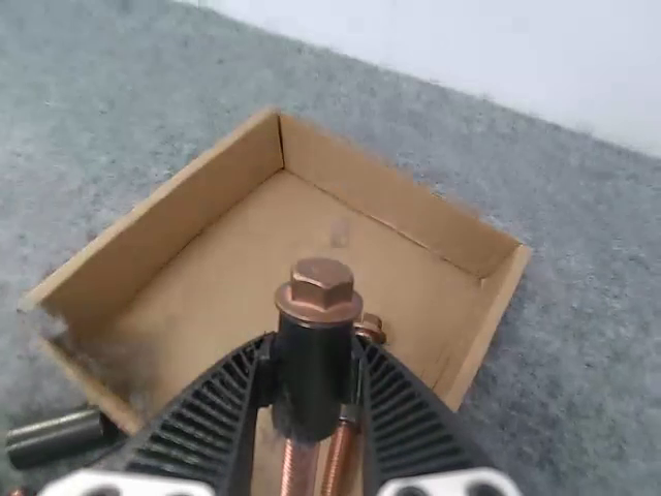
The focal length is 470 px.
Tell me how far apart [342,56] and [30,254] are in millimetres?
277

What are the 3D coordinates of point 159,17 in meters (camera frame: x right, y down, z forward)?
(-0.145, -0.197, 0.409)

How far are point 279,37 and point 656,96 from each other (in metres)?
0.290

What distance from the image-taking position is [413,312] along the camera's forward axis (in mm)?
259

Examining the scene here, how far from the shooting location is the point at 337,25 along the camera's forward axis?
38.3 centimetres

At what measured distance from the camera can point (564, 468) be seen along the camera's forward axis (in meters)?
0.223

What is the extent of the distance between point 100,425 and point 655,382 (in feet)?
0.905

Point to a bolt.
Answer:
(321, 282)

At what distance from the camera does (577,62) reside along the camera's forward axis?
0.327 meters

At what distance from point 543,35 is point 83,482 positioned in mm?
361

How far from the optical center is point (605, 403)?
0.792 feet

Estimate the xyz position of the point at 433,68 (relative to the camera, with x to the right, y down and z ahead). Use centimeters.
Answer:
(8.6, -14.1, 37.8)

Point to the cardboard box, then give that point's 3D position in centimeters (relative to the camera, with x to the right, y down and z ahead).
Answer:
(398, 216), at (4.3, -1.7, 28.0)

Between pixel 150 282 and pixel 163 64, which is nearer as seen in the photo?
pixel 150 282

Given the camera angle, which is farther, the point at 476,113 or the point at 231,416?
the point at 476,113

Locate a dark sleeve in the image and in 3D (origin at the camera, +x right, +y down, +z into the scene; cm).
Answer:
(312, 377), at (-0.3, 3.3, 11.6)

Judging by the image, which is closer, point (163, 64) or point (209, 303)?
point (209, 303)

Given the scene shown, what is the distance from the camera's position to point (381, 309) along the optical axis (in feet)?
0.850

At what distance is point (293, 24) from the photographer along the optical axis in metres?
0.397

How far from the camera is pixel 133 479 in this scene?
2.87 inches
